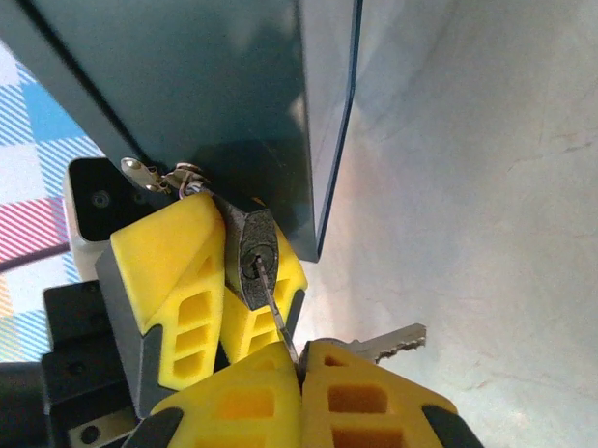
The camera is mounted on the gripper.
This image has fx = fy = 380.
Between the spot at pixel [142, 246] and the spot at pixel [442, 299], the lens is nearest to the spot at pixel [142, 246].
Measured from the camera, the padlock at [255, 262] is 4.5 inches away.
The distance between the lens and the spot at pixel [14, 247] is 23.1 inches.
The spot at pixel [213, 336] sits 4.8 inches from the camera.
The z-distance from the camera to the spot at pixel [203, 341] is 4.8 inches.
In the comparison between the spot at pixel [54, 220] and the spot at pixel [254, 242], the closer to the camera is the spot at pixel [254, 242].
